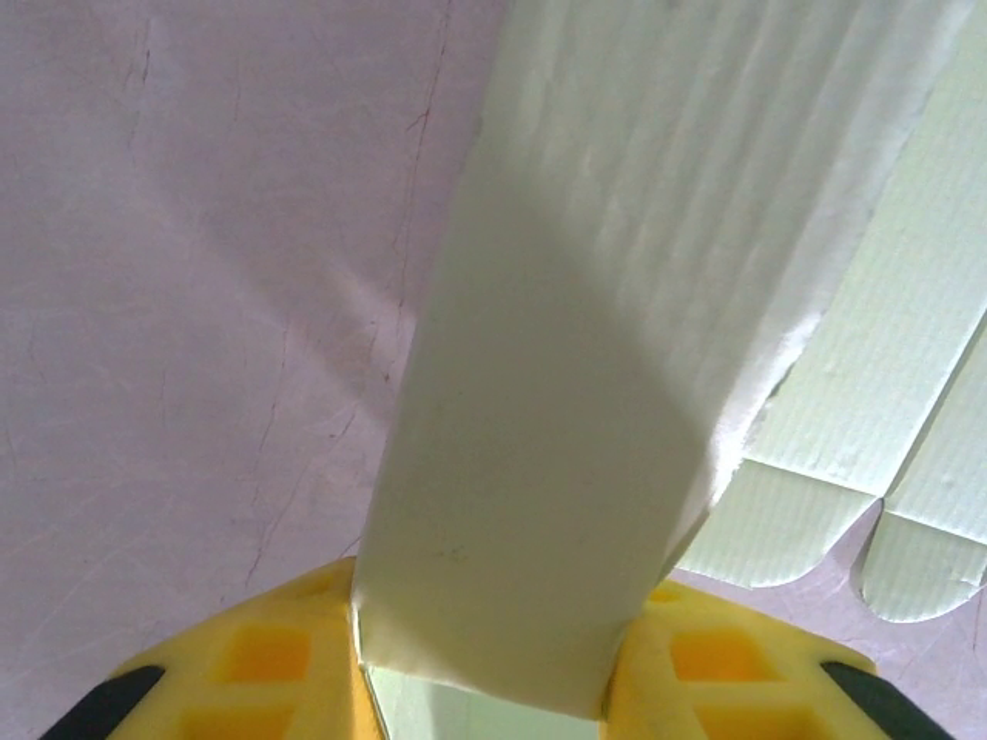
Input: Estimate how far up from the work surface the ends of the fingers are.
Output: 9.2 centimeters
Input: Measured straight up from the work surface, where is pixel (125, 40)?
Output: 0.0 centimeters
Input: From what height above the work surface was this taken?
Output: 17.8 centimeters
